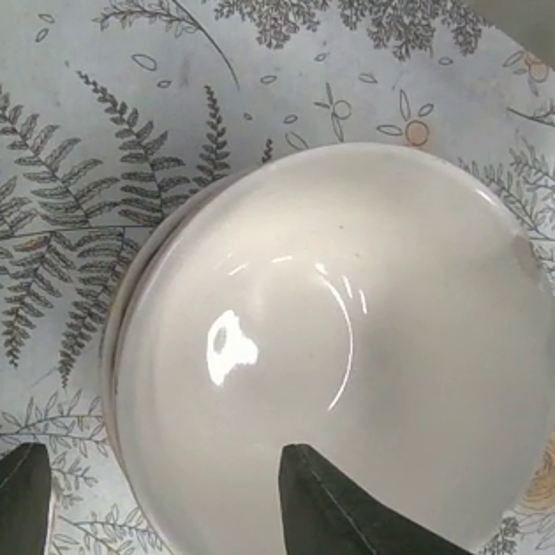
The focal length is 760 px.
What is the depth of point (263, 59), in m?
0.26
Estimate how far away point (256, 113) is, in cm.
26.1
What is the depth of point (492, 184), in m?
0.29
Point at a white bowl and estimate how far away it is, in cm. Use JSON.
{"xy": [339, 328], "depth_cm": 24.0}
